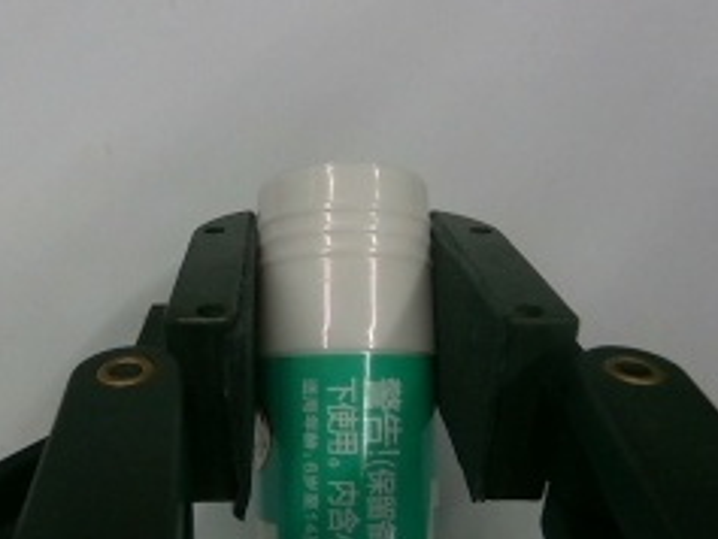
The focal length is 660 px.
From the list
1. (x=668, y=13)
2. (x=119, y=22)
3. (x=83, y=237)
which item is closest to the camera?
(x=83, y=237)

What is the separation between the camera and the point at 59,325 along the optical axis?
0.381 feet

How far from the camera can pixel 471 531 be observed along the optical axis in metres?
0.113

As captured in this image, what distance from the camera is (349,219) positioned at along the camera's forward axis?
8.4cm

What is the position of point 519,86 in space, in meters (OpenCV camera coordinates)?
(0.036, -0.042, 0.157)

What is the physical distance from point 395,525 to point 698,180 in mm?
115

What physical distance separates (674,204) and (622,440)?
0.324ft

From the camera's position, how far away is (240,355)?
0.073 meters

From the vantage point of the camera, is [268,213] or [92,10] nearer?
[268,213]

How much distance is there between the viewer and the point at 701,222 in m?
0.147

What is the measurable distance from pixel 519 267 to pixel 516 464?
0.079ft

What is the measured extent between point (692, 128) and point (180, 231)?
0.117 m

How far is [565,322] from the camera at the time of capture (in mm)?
74

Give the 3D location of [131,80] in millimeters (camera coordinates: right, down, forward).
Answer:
(-50, -41, 141)

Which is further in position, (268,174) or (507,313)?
(268,174)

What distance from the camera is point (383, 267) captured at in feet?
0.274

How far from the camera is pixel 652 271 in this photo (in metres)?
0.140

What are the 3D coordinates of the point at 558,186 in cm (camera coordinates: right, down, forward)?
(4.2, -1.8, 14.6)

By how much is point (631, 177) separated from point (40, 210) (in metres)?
0.124

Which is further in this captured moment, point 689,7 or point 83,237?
point 689,7

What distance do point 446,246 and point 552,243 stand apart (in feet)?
0.189

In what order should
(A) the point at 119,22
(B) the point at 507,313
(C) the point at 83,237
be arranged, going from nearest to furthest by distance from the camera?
(B) the point at 507,313, (C) the point at 83,237, (A) the point at 119,22

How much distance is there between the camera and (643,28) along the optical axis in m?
0.171
